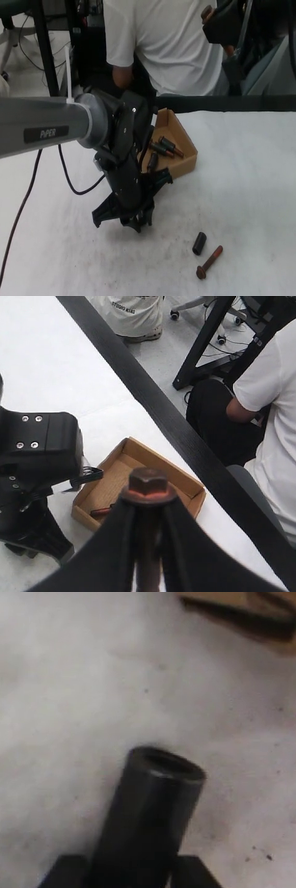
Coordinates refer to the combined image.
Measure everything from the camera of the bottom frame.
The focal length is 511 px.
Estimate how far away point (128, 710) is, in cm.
11.4
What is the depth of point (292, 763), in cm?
13.2
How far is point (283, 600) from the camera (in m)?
0.079
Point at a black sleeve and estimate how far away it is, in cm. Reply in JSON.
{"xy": [146, 829], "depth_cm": 10.7}
